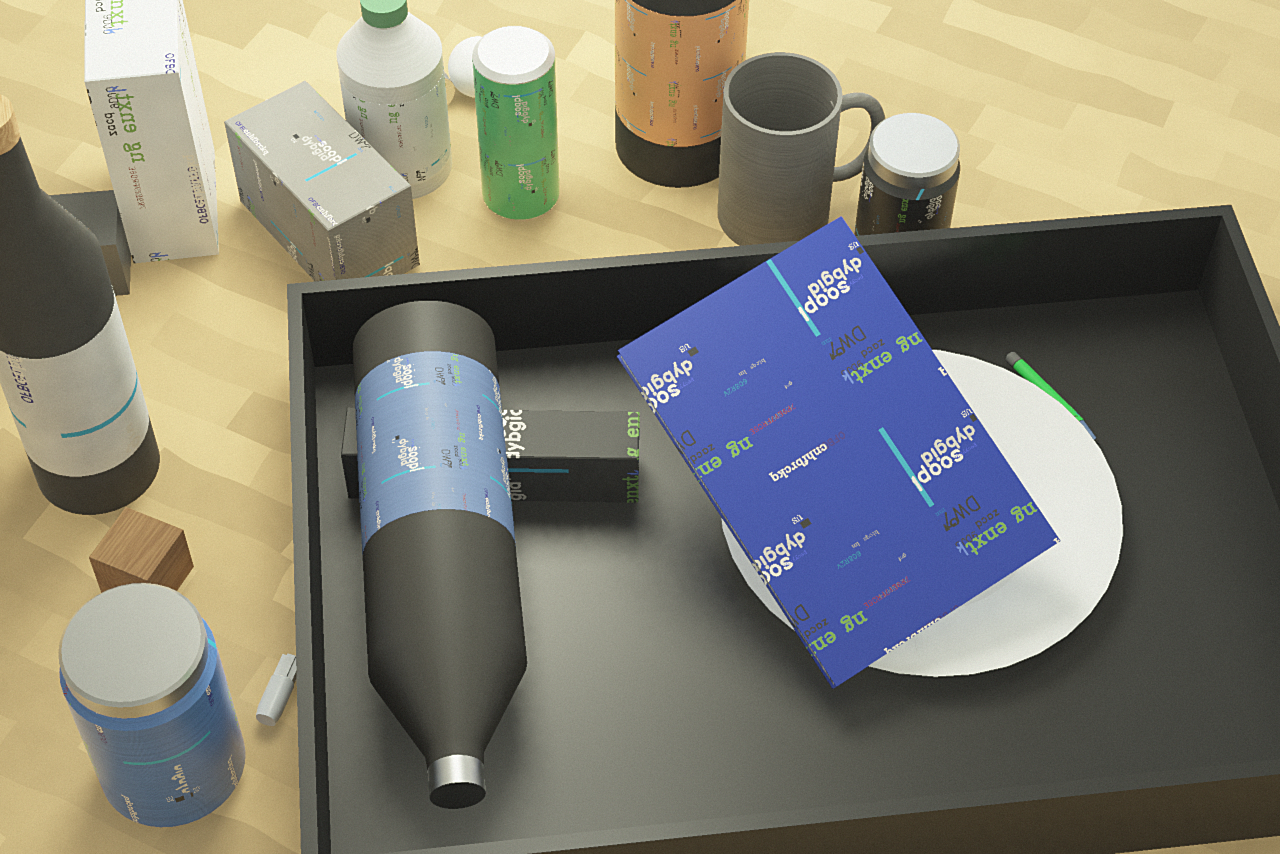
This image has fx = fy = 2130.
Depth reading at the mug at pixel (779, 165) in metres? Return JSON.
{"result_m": 1.36}
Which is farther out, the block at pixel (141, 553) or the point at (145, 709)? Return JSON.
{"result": "block at pixel (141, 553)"}
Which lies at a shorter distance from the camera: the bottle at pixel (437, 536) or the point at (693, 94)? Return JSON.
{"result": "bottle at pixel (437, 536)"}
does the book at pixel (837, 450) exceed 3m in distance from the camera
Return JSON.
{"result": false}
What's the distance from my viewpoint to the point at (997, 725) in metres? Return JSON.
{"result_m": 1.21}
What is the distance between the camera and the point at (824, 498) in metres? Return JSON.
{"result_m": 1.22}
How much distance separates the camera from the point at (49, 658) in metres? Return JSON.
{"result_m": 1.24}
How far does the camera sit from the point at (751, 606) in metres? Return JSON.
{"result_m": 1.26}
